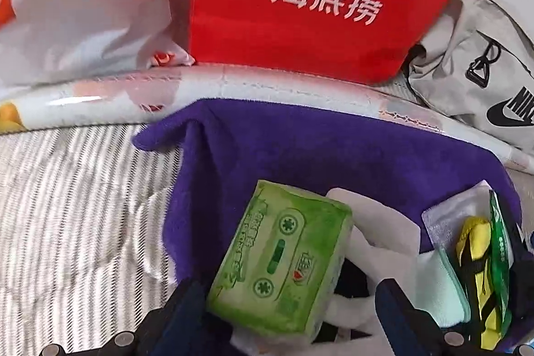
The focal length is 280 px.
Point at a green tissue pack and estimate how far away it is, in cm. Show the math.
Location: (282, 266)
Endpoints: (255, 333), (312, 193)
Span in pixels = √((312 − 255)² + (333 − 193)²) = 151 px
Actual span ≈ 7.3 cm
Distance from the camera = focal length × actual span / span in pixels = 280 × 7.3 / 151 = 13.5 cm
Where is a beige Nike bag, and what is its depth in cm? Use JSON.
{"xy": [490, 75], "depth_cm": 24.3}
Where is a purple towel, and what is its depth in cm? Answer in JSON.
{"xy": [248, 152], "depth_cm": 19.2}
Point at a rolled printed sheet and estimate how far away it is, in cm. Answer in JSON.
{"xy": [111, 98], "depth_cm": 15.8}
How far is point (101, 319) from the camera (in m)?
0.131
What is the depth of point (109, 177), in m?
0.167
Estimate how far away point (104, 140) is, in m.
0.176
